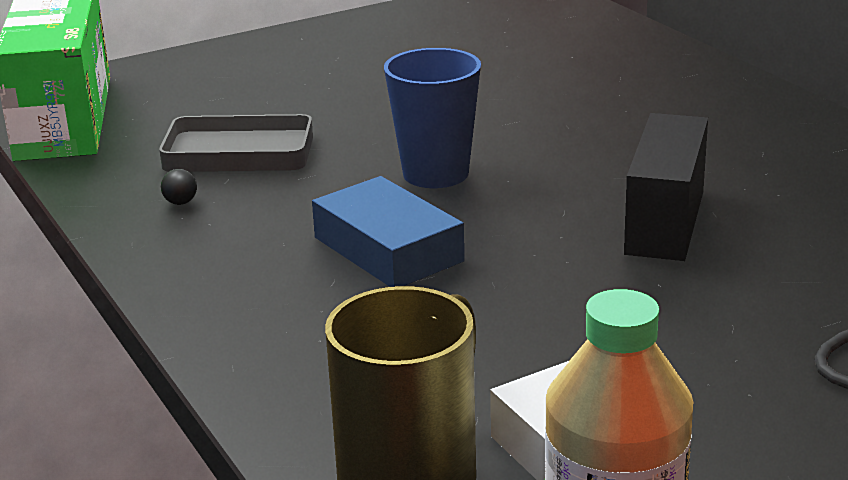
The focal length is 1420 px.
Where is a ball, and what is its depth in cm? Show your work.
Location: (178, 186)
Edges: (161, 187), (196, 187)
Apparent span = 196 - 161 = 35 px
Physical span ~ 2.5 cm
Distance = focal length * physical span / apparent span = 1420 * 2.5 / 35 = 101.4 cm
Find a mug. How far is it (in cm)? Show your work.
Location: (405, 397)
Edges: (330, 383), (473, 383)
Apparent span = 473 - 330 = 143 px
Physical span ~ 7.0 cm
Distance = focal length * physical span / apparent span = 1420 * 7.0 / 143 = 69.5 cm
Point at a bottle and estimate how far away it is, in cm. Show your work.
Location: (618, 400)
Edges: (550, 384), (684, 384)
Apparent span = 684 - 550 = 134 px
Physical span ~ 5.7 cm
Distance = focal length * physical span / apparent span = 1420 * 5.7 / 134 = 60.4 cm
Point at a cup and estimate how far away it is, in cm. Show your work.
Location: (433, 113)
Edges: (432, 48), (432, 187)
Apparent span = 187 - 48 = 139 px
Physical span ~ 10.4 cm
Distance = focal length * physical span / apparent span = 1420 * 10.4 / 139 = 106.2 cm
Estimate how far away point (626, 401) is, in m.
0.589
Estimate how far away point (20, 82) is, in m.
1.080
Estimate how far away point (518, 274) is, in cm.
92.7
